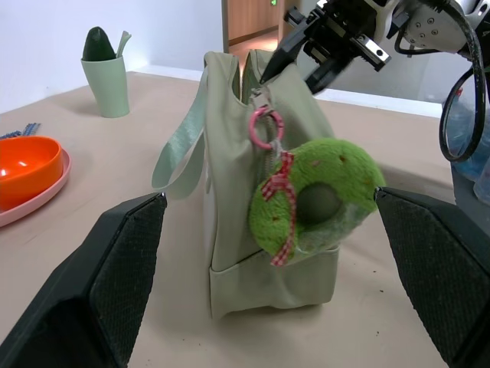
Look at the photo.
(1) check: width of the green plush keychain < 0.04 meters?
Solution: no
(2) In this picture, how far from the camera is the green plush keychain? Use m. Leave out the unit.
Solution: 0.15
